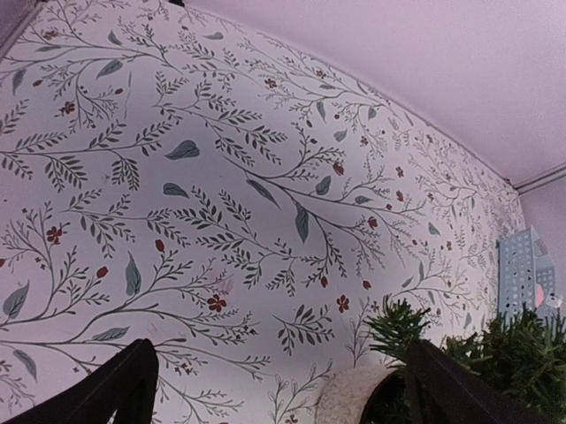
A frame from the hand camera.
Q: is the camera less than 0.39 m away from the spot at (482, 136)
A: No.
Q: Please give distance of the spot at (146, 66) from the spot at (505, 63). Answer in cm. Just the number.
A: 52.6
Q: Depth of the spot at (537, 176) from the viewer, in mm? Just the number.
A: 668
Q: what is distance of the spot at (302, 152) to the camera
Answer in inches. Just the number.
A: 12.7
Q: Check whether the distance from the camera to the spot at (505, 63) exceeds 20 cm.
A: Yes.
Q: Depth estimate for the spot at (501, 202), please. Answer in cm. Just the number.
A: 59.5
